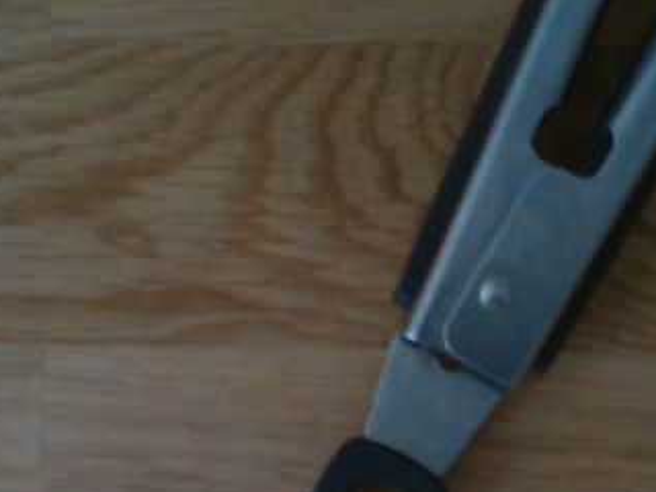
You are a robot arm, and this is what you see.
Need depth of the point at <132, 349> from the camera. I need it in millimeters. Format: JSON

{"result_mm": 225}

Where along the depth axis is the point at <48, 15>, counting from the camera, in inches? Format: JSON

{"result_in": 9.1}

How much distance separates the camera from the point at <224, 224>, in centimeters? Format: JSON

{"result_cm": 22.6}

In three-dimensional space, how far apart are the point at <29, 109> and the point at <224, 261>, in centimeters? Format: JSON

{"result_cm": 4.5}

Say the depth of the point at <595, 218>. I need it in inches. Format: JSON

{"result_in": 8.2}

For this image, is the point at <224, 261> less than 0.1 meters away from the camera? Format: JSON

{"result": false}

